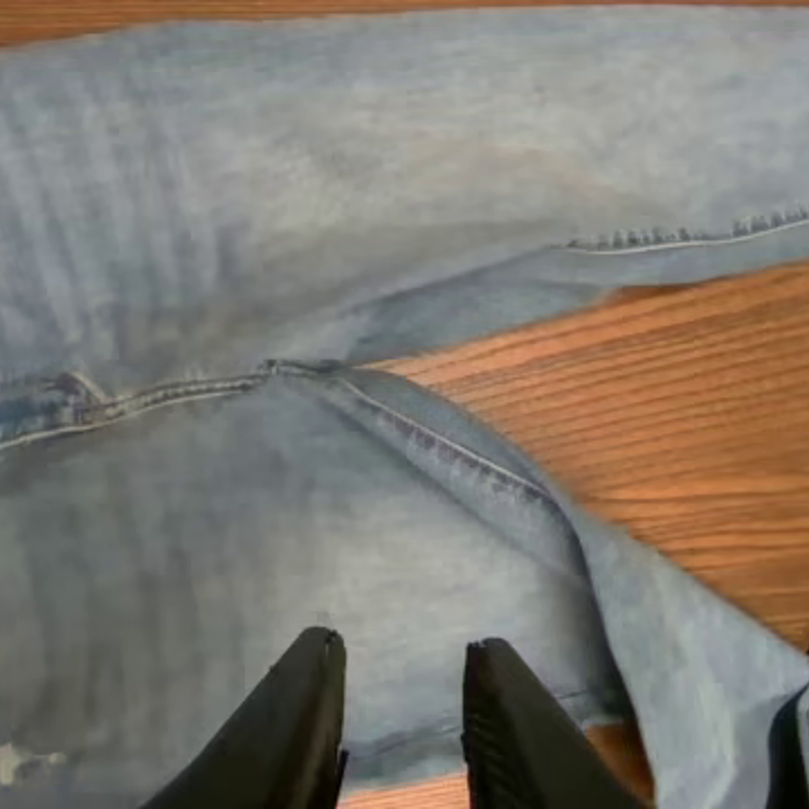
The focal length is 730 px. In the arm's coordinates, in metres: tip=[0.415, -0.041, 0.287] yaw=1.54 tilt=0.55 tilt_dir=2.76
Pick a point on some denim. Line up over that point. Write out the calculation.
Denim: pixel (70, 255)
Where the gripper would land: (293, 502)
Error right in the picture ~ -0.113 m
Error up in the picture ~ 0.125 m
Picture right, in the arm's axes = (cos(yaw), sin(yaw)) = (cos(1.54), sin(1.54)) = (0.031, 1.000)
Picture up, in the arm's axes = (-sin(yaw), cos(yaw)) = (-1.000, 0.031)
Move = error right * picture right + error up * picture up = -0.113 * (0.031, 1.000) + 0.125 * (-1.000, 0.031) = (-0.129, -0.109) m
Goal = tip + move = (0.415, -0.041) + (-0.129, -0.109) = (0.286, -0.150) m
Length of the move = sqrt((-0.129)**2 + (-0.109)**2) = 0.169 m
Lined up before the move (within 0.02 m)? 0.169 >= 0.02, so no
